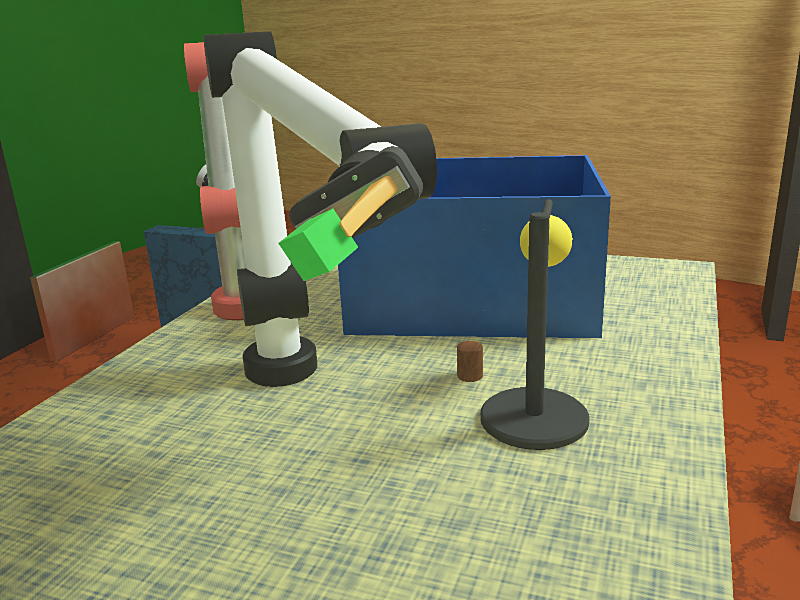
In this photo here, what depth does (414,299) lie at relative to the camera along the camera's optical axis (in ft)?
3.72

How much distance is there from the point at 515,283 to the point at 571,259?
0.292ft

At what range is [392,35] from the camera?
446.5 centimetres

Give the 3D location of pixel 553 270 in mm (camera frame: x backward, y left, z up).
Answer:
(-1088, -227, 44)

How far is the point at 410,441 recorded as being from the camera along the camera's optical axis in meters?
0.88

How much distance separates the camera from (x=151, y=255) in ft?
9.22

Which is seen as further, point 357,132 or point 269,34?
point 269,34

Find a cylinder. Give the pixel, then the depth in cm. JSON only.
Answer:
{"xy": [470, 361], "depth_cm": 99.5}

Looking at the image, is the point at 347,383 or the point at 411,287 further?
the point at 411,287

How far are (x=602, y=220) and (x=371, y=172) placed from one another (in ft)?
1.72

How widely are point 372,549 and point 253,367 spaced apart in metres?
0.38

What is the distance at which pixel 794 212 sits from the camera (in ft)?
9.51

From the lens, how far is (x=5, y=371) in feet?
10.37

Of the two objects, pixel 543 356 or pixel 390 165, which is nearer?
pixel 390 165

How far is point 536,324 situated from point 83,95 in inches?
163.29

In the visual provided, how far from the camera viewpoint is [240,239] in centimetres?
121.8

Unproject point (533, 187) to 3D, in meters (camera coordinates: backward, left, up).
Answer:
(-1.341, -0.243, 0.205)

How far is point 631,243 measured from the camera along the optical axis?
4.01m
